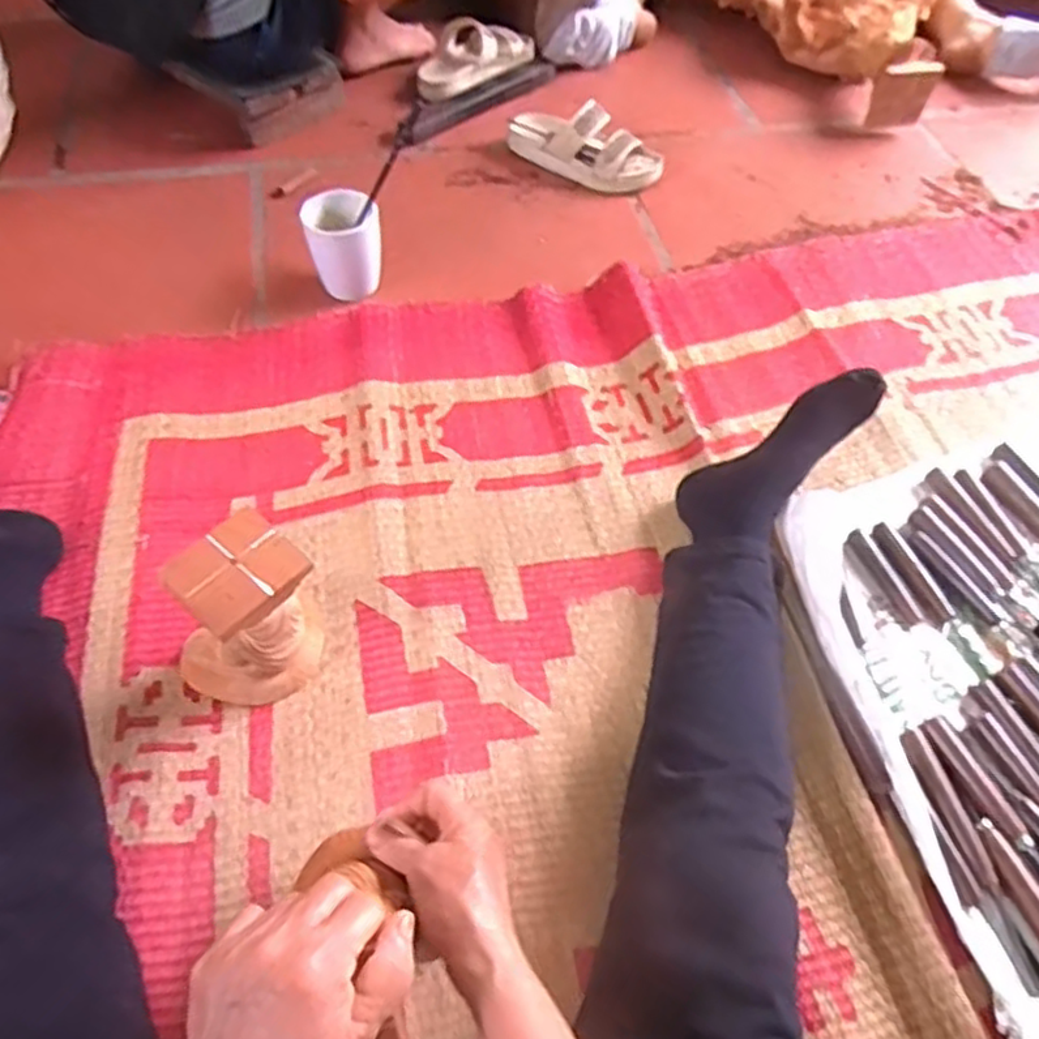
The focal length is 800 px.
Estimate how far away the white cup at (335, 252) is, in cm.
95.4
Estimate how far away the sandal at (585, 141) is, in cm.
112.2
